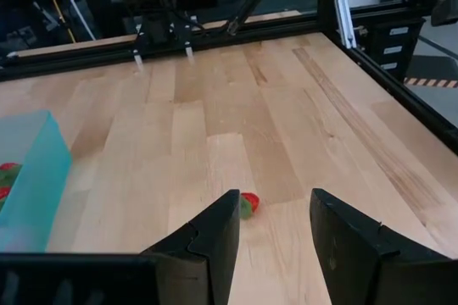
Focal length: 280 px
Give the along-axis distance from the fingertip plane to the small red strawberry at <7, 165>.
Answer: 19.6 centimeters
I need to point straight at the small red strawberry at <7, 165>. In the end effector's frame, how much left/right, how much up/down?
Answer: 29.6 centimeters left and 6.4 centimeters down
